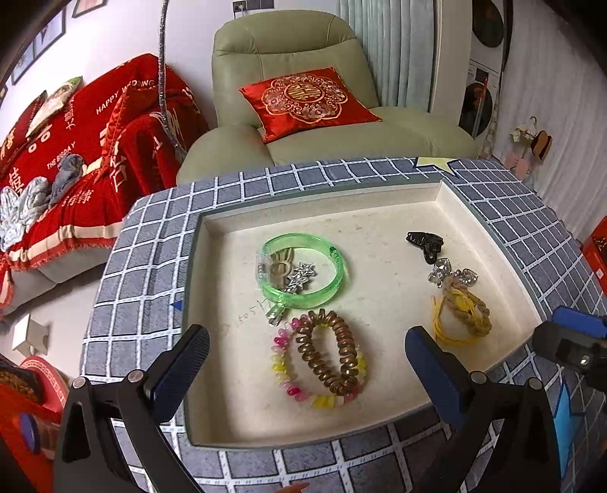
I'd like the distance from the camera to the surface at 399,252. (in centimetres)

21.7 centimetres

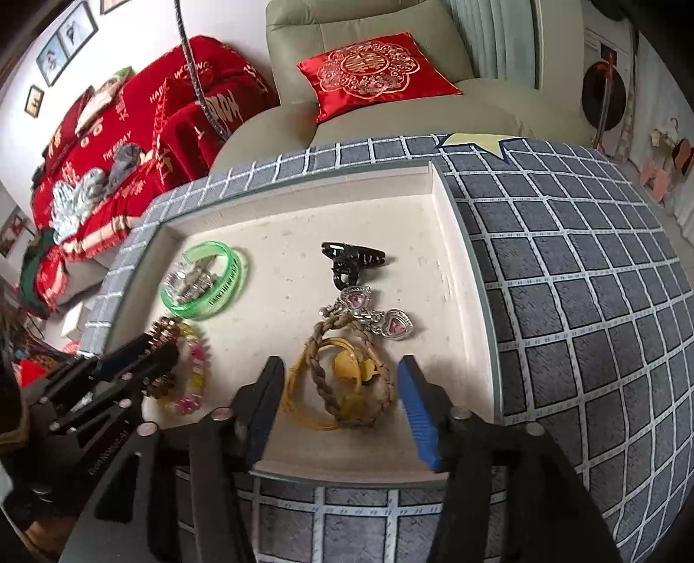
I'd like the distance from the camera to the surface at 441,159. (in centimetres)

23.9 centimetres

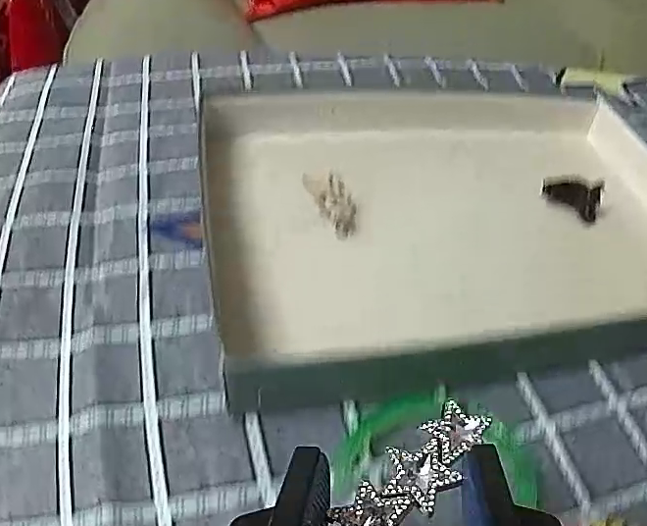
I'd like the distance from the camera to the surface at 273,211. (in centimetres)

32.4 centimetres

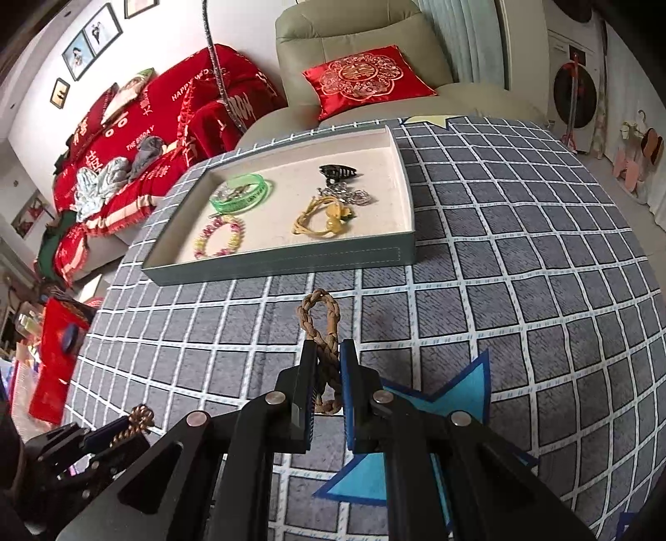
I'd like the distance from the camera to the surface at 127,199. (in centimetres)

98.0 centimetres

